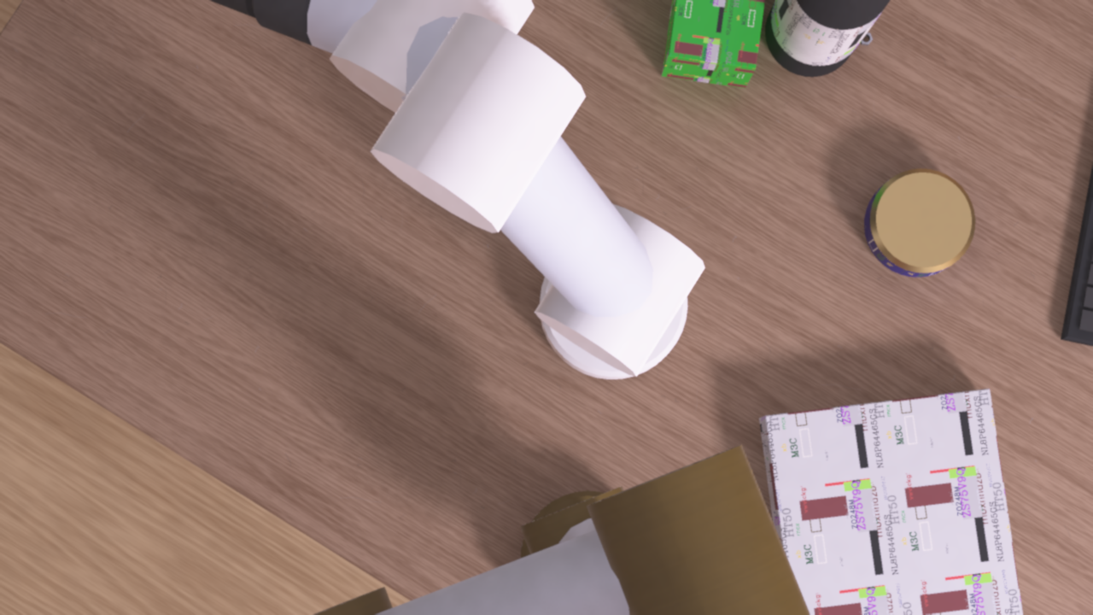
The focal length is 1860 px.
For this image, determine the depth of point (675, 32). Answer in a sentence.

I'd estimate 5 feet.

Checking: how far is the can located at (920, 223) from my camera right now? Answer in a sentence.

The can located at (920, 223) sits about 5 feet away.

what depth is point (998, 104) at
Answer in a sentence.

The camera is 5 feet from point (998, 104).

Would you say point (569, 524) sits under 3 feet away from the camera?

no

How far is point (675, 32) away from point (998, 104)? Tell me briefly.

Best guess: 1 foot.

